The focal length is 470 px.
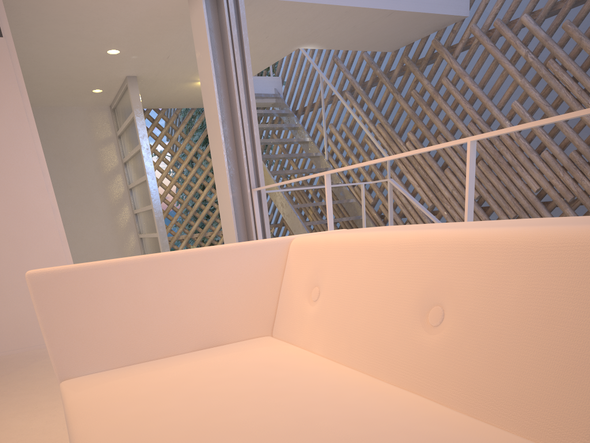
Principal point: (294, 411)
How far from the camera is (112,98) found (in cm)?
302

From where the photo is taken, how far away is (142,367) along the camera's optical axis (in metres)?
0.66

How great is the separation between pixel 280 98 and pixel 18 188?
2.60m

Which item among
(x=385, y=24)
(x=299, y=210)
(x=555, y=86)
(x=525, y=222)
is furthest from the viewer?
(x=299, y=210)

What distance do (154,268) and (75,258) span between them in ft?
10.3

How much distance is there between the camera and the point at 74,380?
0.64m

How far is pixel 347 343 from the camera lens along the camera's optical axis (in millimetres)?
590

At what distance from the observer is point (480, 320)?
0.42m

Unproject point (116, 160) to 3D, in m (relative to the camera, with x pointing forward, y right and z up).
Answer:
(3.30, -1.25, 1.76)

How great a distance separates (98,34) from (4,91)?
75 cm

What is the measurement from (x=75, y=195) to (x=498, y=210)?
8.93ft

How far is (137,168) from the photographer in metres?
3.02

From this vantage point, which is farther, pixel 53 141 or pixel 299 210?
pixel 299 210

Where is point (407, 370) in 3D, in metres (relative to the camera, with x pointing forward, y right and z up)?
(0.50, 0.12, 0.04)

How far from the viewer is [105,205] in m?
3.36

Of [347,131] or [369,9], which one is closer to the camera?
[369,9]

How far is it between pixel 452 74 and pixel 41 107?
347 centimetres

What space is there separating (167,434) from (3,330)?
5.50 ft

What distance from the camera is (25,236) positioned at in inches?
66.9

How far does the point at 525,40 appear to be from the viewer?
2.13 meters

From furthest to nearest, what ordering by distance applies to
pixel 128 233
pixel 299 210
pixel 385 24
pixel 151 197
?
1. pixel 299 210
2. pixel 128 233
3. pixel 151 197
4. pixel 385 24

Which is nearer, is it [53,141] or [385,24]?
[385,24]

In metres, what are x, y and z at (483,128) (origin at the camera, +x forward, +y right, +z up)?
(2.35, 0.93, 1.40)
